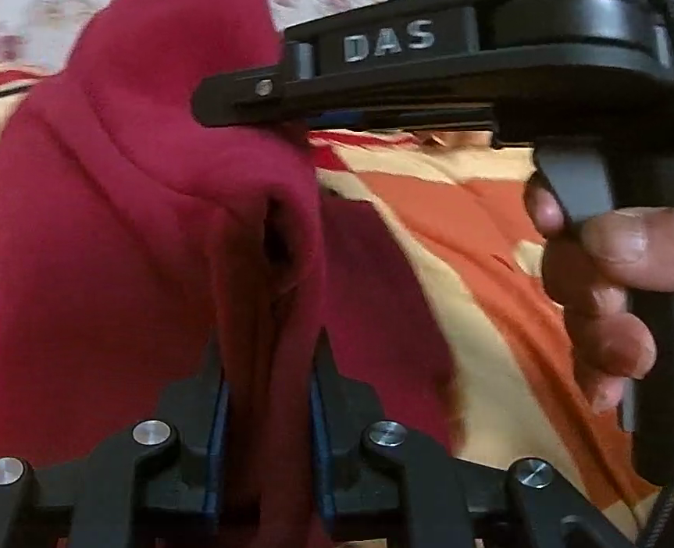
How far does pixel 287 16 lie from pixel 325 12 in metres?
0.045

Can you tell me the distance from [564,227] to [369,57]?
6.6 centimetres

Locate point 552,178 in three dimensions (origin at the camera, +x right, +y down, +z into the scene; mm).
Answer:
(55, -22, 110)

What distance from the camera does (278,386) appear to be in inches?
3.98

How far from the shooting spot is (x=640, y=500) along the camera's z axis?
0.868 ft

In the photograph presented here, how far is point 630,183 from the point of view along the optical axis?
0.329 ft

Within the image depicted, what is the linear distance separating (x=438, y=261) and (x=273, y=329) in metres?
0.261

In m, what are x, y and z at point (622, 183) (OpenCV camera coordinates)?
(0.071, -0.020, 0.102)

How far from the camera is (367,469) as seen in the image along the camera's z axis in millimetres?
80

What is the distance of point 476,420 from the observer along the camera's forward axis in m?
0.268

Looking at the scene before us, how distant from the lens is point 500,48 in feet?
0.229

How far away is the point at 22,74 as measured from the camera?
0.279 meters

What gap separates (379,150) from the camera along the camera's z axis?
1.508 feet

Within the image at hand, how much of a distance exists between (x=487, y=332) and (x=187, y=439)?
26.8 cm

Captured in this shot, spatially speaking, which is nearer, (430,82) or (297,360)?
(430,82)

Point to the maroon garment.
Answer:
[147,193]

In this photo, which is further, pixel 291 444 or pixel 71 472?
pixel 291 444

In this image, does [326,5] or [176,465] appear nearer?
[176,465]
